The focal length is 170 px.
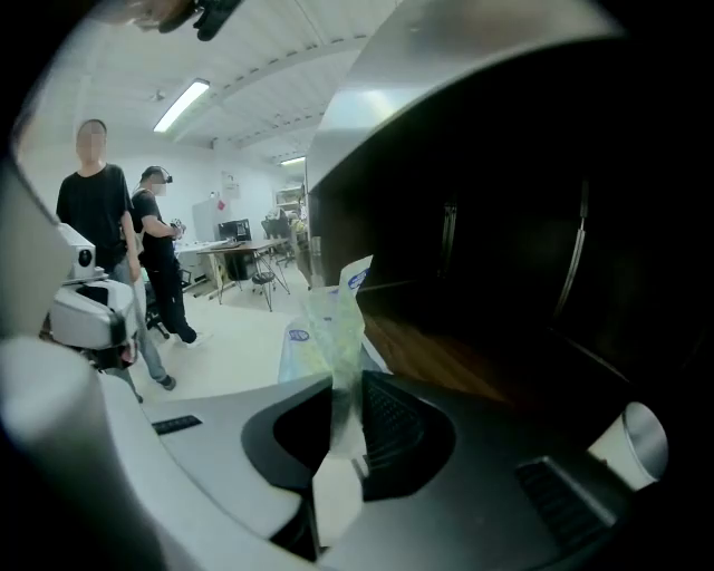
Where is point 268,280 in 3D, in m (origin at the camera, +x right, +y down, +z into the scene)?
(-1.220, -0.046, 2.194)

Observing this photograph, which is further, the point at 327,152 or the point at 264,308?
the point at 264,308

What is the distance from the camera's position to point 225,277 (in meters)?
2.40

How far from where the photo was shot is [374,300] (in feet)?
1.21

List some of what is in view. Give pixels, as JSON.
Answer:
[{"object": "packet", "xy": [322, 323]}]

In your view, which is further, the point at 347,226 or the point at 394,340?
the point at 347,226

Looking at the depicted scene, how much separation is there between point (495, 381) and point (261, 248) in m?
1.85

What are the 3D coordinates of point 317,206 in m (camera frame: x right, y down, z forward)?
(-0.077, -0.154, 0.315)

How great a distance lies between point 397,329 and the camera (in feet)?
0.91

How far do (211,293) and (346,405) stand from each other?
2.96 metres

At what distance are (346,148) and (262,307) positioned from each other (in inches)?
82.63

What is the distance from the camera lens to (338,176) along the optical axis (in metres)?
0.21

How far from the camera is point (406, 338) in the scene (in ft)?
0.84

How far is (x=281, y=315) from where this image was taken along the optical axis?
67.85 inches

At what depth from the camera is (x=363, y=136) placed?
11.0 centimetres

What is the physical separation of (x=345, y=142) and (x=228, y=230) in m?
3.31

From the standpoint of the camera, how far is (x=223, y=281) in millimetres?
2357
